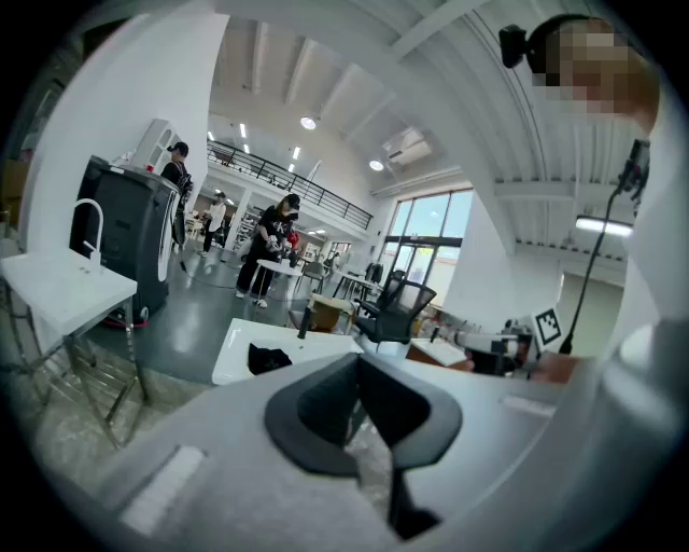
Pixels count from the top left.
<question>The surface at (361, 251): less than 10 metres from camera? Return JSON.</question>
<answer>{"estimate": true}</answer>
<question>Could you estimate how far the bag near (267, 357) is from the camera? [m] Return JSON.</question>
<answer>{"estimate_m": 0.47}</answer>
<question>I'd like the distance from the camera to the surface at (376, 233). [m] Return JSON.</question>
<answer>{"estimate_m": 6.93}</answer>
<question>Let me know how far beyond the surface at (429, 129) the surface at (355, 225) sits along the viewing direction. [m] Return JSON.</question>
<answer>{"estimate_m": 3.39}</answer>
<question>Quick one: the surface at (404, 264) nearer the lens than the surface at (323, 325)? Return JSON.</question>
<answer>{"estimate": false}</answer>
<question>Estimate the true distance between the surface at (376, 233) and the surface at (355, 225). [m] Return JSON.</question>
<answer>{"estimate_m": 0.95}</answer>
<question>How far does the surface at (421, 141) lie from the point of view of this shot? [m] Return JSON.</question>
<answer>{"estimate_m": 3.97}</answer>
